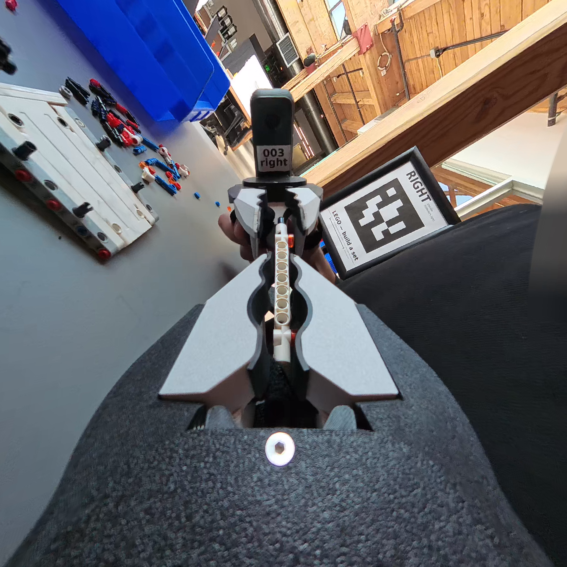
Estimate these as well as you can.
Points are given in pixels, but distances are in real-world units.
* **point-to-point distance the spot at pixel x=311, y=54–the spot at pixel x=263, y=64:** 101.3 cm
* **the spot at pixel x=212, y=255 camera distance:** 26.8 cm
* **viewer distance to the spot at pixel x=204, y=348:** 7.7 cm
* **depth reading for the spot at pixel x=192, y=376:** 6.8 cm
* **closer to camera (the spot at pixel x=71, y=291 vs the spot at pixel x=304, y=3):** the spot at pixel x=71, y=291
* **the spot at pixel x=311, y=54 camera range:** 487.5 cm
